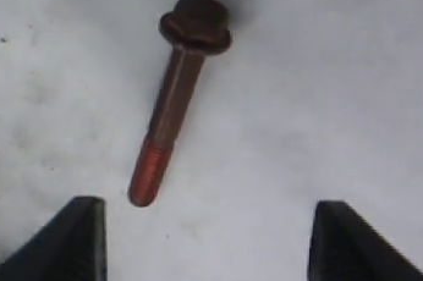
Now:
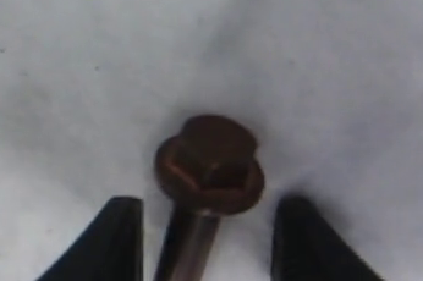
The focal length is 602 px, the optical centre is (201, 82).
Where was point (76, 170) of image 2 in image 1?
[108, 39]
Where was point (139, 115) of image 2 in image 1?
out of view
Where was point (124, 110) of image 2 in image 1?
out of view
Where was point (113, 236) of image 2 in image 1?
on the gripper
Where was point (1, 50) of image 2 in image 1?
out of view
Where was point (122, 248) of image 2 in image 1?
on the gripper
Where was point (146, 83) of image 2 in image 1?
out of view
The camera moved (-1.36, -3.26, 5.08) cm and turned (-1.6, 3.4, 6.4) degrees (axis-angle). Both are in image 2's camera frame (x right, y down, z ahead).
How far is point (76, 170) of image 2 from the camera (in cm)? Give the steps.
In image 1: (108, 39)
Lens distortion: small
Without the rotation = (108, 39) rotated by (1.6, -3.4, -6.4) degrees = (66, 34)
Parallax in y = 34 - 170 = -136 px
Pixels from centre = 34 - 82 = -48 px
Depth = (focal length * move down - pixels from centre * move ahead) / parallax = (602 * (-3.26) - (-48) * 5.08) / (-136) = (-1962.52 - (-243.84)) / (-136) = -1718.68 / (-136) = 12.6 cm
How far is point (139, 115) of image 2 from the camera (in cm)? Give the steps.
In image 1: out of view, so can't triangulate
Depth by eye ~ 11.7 cm
